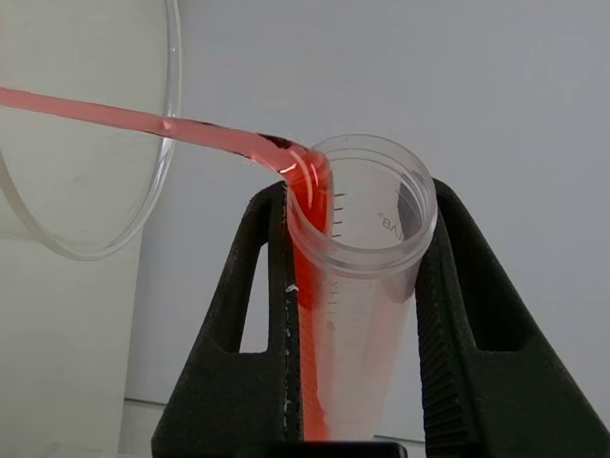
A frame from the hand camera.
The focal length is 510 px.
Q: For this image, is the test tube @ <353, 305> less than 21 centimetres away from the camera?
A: Yes
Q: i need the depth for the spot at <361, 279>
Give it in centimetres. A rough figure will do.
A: About 14 centimetres
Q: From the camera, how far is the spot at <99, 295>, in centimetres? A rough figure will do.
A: About 33 centimetres
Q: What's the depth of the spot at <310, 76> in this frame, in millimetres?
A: About 384 millimetres
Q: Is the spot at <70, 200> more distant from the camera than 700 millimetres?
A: No
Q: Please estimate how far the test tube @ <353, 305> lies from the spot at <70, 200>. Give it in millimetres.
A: About 198 millimetres
